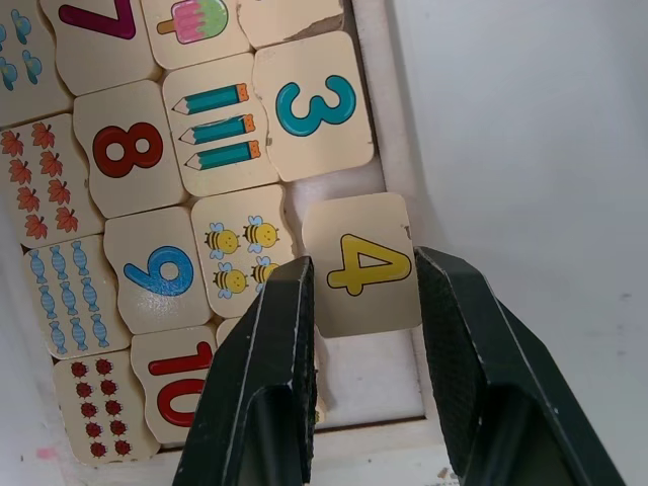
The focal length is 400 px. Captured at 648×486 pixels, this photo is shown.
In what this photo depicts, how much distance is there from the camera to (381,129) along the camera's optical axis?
0.10 m

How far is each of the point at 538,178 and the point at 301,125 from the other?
2.57 inches

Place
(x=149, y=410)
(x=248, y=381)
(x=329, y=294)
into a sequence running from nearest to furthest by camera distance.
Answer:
(x=248, y=381) < (x=329, y=294) < (x=149, y=410)

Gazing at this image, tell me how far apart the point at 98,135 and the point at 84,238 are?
0.102 feet

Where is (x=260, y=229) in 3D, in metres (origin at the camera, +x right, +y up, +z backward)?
(-0.017, 0.003, -0.111)

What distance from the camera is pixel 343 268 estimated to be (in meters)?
0.10

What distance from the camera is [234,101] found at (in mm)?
107

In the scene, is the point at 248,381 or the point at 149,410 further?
the point at 149,410

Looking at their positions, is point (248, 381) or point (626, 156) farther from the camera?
point (626, 156)

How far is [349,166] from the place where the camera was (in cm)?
10.6

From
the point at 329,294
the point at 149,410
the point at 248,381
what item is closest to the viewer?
the point at 248,381

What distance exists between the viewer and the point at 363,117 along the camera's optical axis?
0.340 feet

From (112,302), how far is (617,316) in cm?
14.7

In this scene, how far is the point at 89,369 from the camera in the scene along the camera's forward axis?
4.90 inches

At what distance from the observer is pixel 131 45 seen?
108mm

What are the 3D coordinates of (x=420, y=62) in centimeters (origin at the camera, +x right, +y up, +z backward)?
(2.7, 4.7, -10.3)

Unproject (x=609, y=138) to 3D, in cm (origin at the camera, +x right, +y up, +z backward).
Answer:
(7.6, 2.7, -10.1)

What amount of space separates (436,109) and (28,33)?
0.385 ft

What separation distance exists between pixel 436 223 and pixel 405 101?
34 mm

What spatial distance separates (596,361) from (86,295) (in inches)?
5.98

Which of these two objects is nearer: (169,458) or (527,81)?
(527,81)

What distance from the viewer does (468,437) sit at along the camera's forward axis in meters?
0.07

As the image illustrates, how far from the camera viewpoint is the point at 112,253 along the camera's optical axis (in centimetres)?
11.7
